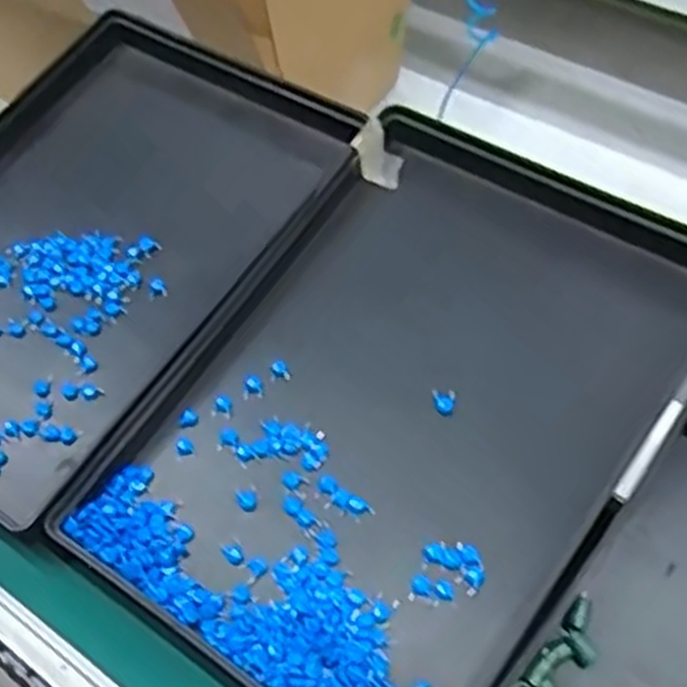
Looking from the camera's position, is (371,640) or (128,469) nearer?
(371,640)

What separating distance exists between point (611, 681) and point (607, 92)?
1.946 ft

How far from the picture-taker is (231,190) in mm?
513

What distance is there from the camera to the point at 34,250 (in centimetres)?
47.1

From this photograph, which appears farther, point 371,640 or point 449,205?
point 449,205

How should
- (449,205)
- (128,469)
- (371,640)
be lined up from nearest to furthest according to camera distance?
(371,640) → (128,469) → (449,205)

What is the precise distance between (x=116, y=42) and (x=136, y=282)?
0.587 ft

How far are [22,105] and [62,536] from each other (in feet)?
0.903

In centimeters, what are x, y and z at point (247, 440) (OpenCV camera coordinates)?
(-4.6, 4.7, 41.3)

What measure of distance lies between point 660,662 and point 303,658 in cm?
14.4

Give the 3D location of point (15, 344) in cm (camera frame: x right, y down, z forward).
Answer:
(-17.4, 0.0, 44.6)

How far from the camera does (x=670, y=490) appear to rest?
398 mm

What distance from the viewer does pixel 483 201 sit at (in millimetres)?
513

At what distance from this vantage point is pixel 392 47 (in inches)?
33.01

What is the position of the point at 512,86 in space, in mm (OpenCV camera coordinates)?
(148, -231, 851)

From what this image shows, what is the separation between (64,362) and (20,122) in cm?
16.7

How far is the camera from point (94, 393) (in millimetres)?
427

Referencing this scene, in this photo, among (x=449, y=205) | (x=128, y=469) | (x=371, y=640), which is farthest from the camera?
(x=449, y=205)

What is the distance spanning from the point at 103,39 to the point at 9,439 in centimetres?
26.8

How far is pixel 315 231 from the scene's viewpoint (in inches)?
18.50

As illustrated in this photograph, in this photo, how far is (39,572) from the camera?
1.259 feet

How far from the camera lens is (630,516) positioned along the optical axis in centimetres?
39.2
